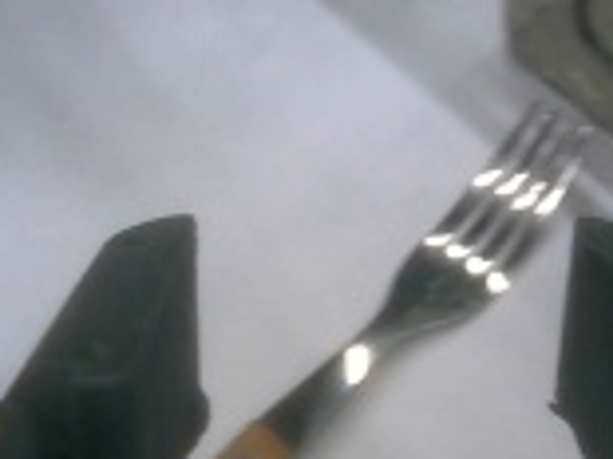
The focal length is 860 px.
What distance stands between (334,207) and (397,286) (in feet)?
0.106

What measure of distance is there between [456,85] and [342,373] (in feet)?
0.299

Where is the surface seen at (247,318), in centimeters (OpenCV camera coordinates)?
(-1.5, 2.3, 22.5)

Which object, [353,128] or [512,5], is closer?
[512,5]

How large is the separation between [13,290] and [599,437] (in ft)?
0.634

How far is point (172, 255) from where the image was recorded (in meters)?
0.088

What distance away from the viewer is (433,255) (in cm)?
21.8

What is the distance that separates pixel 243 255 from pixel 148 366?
0.529 feet

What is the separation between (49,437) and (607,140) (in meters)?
0.188

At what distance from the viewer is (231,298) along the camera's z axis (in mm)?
229

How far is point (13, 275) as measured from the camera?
0.250m

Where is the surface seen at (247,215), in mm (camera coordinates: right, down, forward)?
(-17, -4, 240)

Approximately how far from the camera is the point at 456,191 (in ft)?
0.748

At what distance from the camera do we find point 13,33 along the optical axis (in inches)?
11.82

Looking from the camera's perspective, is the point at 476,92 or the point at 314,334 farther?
the point at 476,92

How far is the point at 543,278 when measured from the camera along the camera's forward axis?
21.0 centimetres

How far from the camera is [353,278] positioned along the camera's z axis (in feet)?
0.732

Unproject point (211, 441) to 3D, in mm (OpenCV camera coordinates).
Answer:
(-23, 52, 211)

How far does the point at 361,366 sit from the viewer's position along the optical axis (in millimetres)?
209

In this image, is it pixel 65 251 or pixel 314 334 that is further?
pixel 65 251

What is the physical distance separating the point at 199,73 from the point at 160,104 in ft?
0.053
